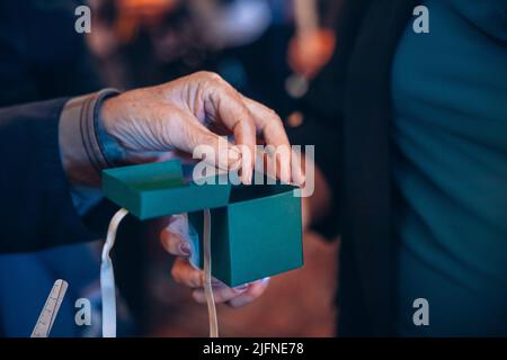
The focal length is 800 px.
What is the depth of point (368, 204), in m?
0.71
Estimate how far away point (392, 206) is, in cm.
71.4
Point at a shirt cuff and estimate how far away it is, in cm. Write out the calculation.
Pixel: (86, 147)
Opposite edges: (82, 214), (86, 95)
Span in pixels = sqrt((86 - 82)^2 + (214 - 95)^2) = 119 px
Real span ≈ 9.2 cm
Distance from the camera = focal length * real span / span in pixels = 800 * 9.2 / 119 = 61.8 cm
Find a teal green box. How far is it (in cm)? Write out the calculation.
Pixel: (233, 217)
Opposite edges: (103, 172), (301, 251)
Span in pixels = sqrt((301 - 103)^2 + (251 - 172)^2) = 213 px
Real span ≈ 14.3 cm
Distance from the camera = focal length * real span / span in pixels = 800 * 14.3 / 213 = 53.7 cm
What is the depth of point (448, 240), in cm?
66.0
